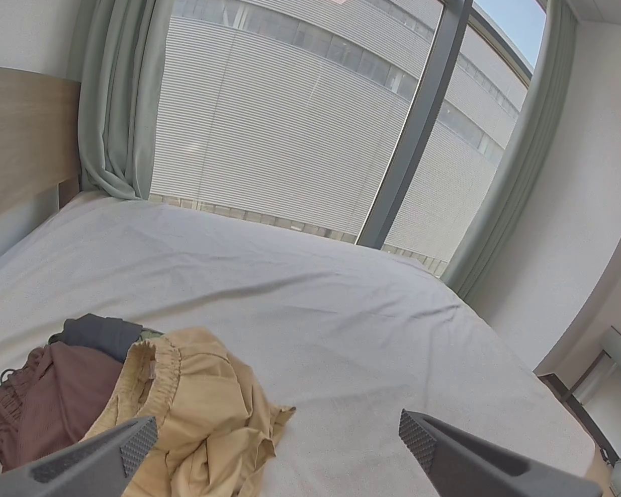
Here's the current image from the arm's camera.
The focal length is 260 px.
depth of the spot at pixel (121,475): 4.8 centimetres
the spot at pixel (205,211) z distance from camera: 128.2 centimetres
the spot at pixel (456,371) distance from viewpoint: 68.8 centimetres
